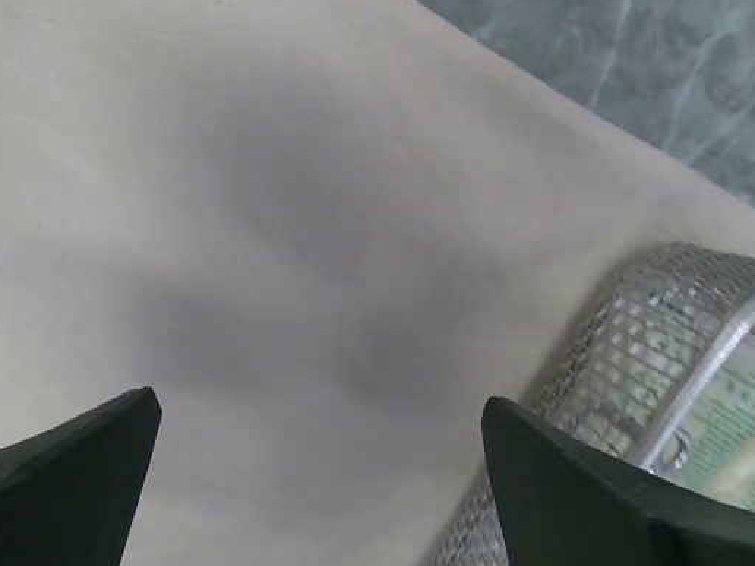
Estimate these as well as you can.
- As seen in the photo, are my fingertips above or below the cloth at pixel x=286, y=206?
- below
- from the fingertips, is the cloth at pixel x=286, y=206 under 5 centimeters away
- no
